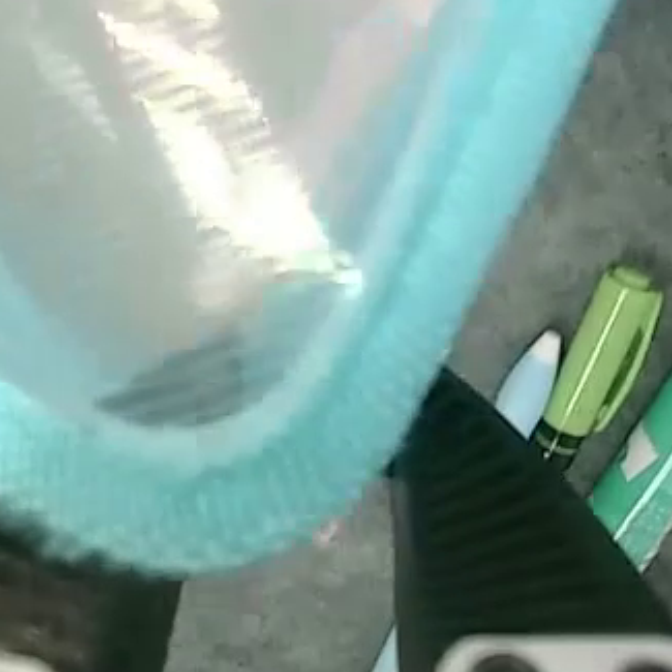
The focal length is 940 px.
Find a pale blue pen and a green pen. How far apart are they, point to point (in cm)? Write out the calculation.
Pale blue pen: pixel (526, 383), depth: about 21.9 cm
Green pen: pixel (602, 358), depth: about 21.5 cm
Difference in the image plane: about 1.8 cm
Depth difference = 21.9 - 21.5 = 0.4 cm
Total distance = sqrt(difference in the image plane^2 + depth difference^2) = sqrt(1.8^2 + 0.4^2) = 1.8 cm
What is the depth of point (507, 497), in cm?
9.6
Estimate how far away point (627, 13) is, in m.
0.196
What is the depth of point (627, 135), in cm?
20.5
